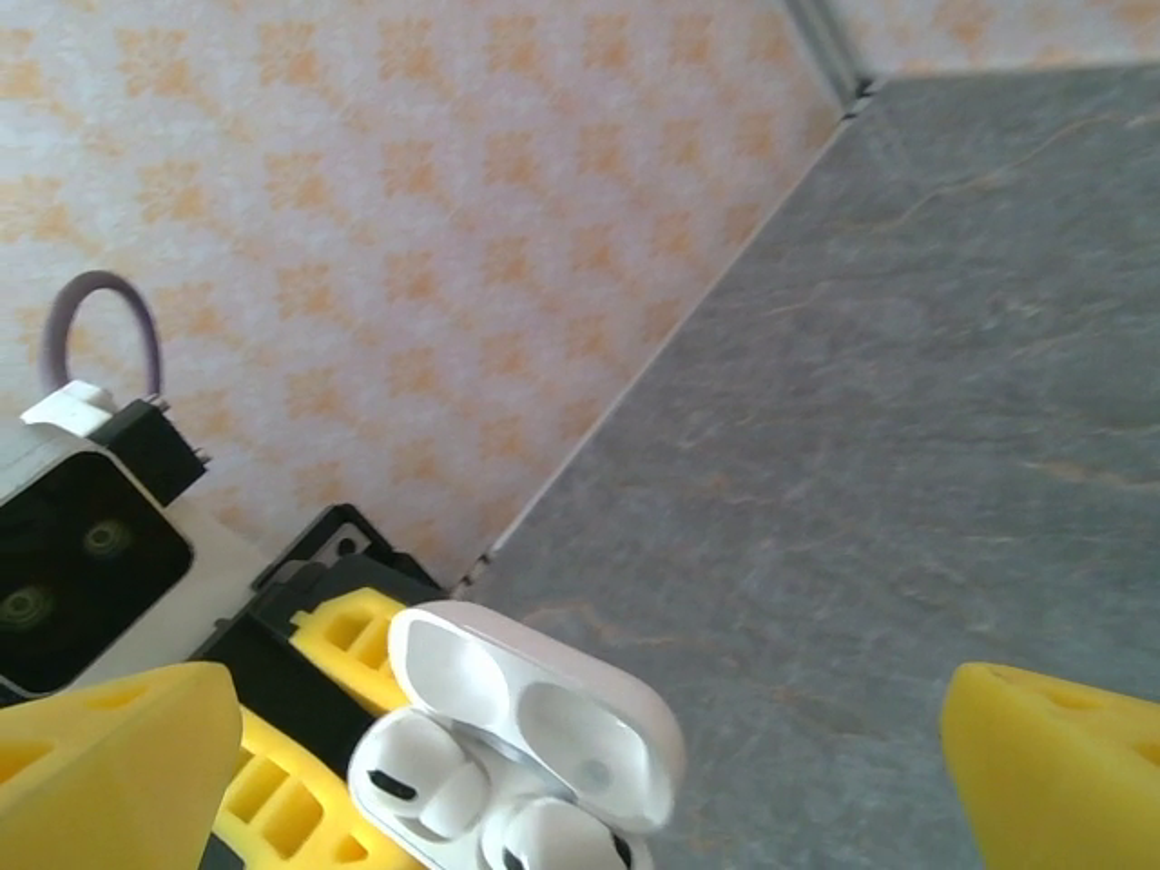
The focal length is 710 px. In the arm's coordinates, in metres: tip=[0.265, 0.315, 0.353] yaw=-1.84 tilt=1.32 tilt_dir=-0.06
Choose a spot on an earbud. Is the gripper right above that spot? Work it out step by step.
Earbud: at (425, 778)
Spot straight below the gripper: (658, 732)
Error right in the picture ≈ -0.041 m
Error up in the picture ≈ 0.000 m
Picture right, in the arm's axes = (cos(yaw), sin(yaw)) = (cos(-1.84), sin(-1.84)) = (-0.266, -0.964)
Picture up, in the arm's axes = (-sin(yaw), cos(yaw)) = (0.964, -0.266)
Move = error right × picture right + error up × picture up = -0.041 × (-0.266, -0.964) + 0.000 × (0.964, -0.266) = (0.011, 0.040) m
Goal = tip + move = (0.265, 0.315) + (0.011, 0.040) = (0.276, 0.355) m
Length of the move = √(0.011² + 0.040²) = 0.041 m
Lined up (within 0.02 m)? 0.041 ≥ 0.02, so no
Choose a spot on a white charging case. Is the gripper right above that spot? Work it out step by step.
White charging case: at (553, 720)
Spot straight below the gripper: (658, 732)
Error right in the picture ≈ -0.018 m
Error up in the picture ≈ 0.006 m
Picture right, in the arm's axes = (cos(yaw), sin(yaw)) = (cos(-1.84), sin(-1.84)) = (-0.266, -0.964)
Picture up, in the arm's axes = (-sin(yaw), cos(yaw)) = (0.964, -0.266)
Move = error right × picture right + error up × picture up = -0.018 × (-0.266, -0.964) + 0.006 × (0.964, -0.266) = (0.011, 0.016) m
Goal = tip + move = (0.265, 0.315) + (0.011, 0.016) = (0.276, 0.331) m
Length of the move = √(0.011² + 0.016²) = 0.019 m
Lined up (within 0.02 m)? 0.019 < 0.02, so yes
